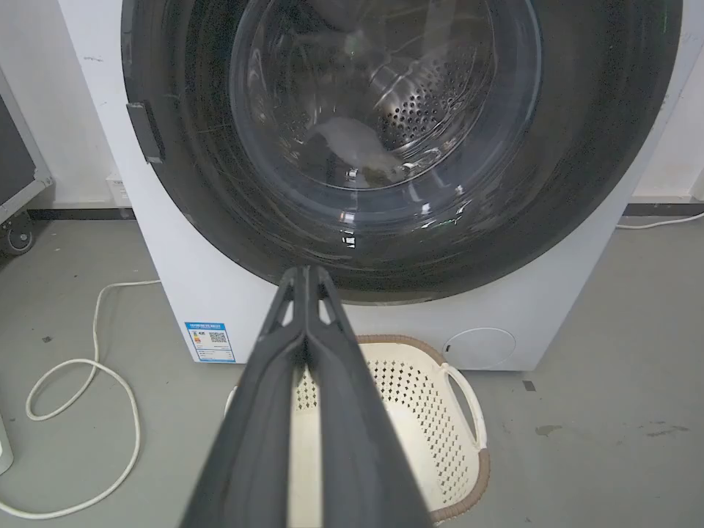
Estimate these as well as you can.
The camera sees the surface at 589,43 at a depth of 312mm.
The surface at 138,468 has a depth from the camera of 532mm.
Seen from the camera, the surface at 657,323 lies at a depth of 795mm.
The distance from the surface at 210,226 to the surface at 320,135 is 175mm.
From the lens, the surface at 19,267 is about 917mm away.
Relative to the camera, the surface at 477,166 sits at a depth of 430mm.
